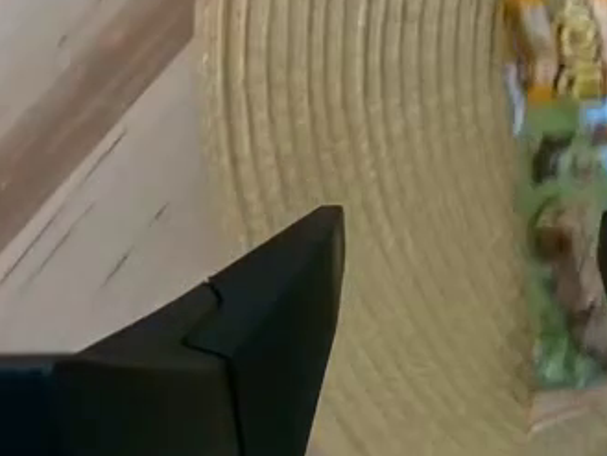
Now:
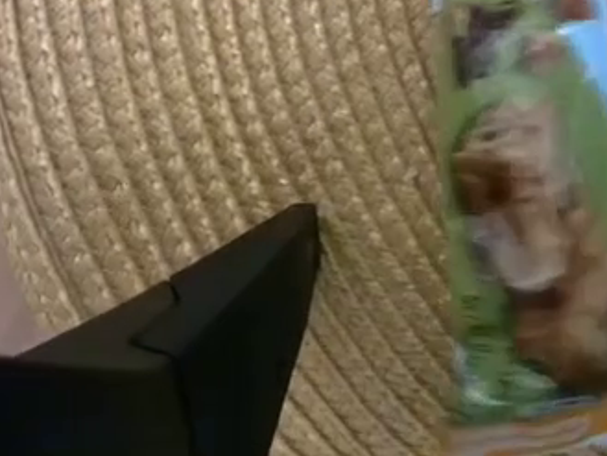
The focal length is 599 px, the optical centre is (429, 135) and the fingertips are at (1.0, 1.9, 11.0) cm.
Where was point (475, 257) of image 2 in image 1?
[547, 288]
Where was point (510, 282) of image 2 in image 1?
[568, 303]
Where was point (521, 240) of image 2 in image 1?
[575, 278]
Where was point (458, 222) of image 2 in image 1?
[535, 267]
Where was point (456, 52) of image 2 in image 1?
[533, 162]
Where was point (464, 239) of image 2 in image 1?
[538, 277]
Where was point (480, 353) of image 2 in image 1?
[552, 347]
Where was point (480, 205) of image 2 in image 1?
[551, 256]
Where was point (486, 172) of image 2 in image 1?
[554, 236]
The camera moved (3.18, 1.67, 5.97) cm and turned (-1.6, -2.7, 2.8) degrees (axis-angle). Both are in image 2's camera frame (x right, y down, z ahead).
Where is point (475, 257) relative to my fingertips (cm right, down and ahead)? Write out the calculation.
Match in image 1: (547, 288)
Lens distortion: small
With the camera's turn undone = (547, 288) rotated by (1.6, 2.7, -2.8) degrees = (583, 265)
Disparity in x = 583 - 475 = 108 px
Pixels from centre = 583 - 429 = 154 px
Depth = (focal length * move right - pixels from centre * move ahead) / disparity = (599 * 3.18 - 154 * 5.97) / 108 = (1904.82 - 919.38) / 108 = 985.44 / 108 = 9.1 cm
Right of the camera = (x - centre x) * depth / focal length = (475 - 429) * 9.1 / 599 = 0.7 cm
Down from the camera = (y - centre y) * depth / focal length = (257 - 135) * 9.1 / 599 = 1.9 cm
From the fingertips = (right, down, depth) - fingertips = (0.7, 1.9, 9.1) - (1.0, 1.9, 11.0) = (-0.3, 0.0, -1.9) cm
If I closed now, would that point be between the fingertips? yes
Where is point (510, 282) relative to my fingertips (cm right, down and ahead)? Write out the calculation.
Match in image 1: (568, 303)
Lens distortion: small
With the camera's turn undone = (568, 303) rotated by (1.6, 2.7, -2.8) degrees = (605, 279)
Disparity in x = 605 - 510 = 95 px
Pixels from centre = 605 - 429 = 176 px
Depth = (focal length * move right - pixels from centre * move ahead) / disparity = (599 * 3.18 - 176 * 5.97) / 95 = (1904.82 - 1050.72) / 95 = 854.1 / 95 = 9.0 cm
Right of the camera = (x - centre x) * depth / focal length = (510 - 429) * 9.0 / 599 = 1.2 cm
Down from the camera = (y - centre y) * depth / focal length = (282 - 135) * 9.0 / 599 = 2.2 cm
From the fingertips = (right, down, depth) - fingertips = (1.2, 2.2, 9.0) - (1.0, 1.9, 11.0) = (0.2, 0.3, -2.0) cm
If I closed now, would that point be between the fingertips? yes
